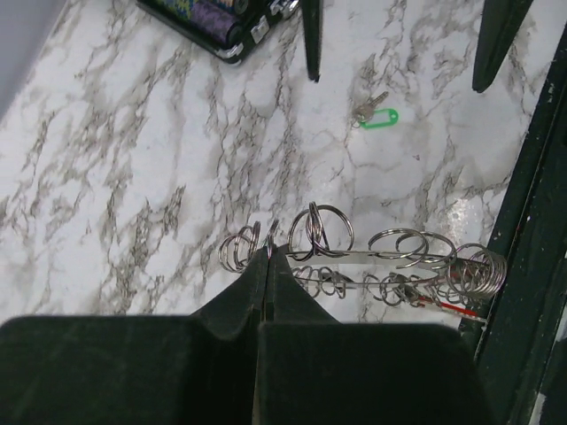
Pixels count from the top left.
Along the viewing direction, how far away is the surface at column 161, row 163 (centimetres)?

The camera is 47.8 centimeters from the surface at column 161, row 163.

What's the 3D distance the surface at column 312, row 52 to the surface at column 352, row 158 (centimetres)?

That's roughly 28.5 centimeters.

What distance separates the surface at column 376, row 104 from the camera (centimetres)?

44.4 centimeters, roughly.

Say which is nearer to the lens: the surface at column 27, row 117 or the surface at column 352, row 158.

The surface at column 352, row 158, it seems.

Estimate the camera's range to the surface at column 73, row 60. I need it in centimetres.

It's 53.5 centimeters away.

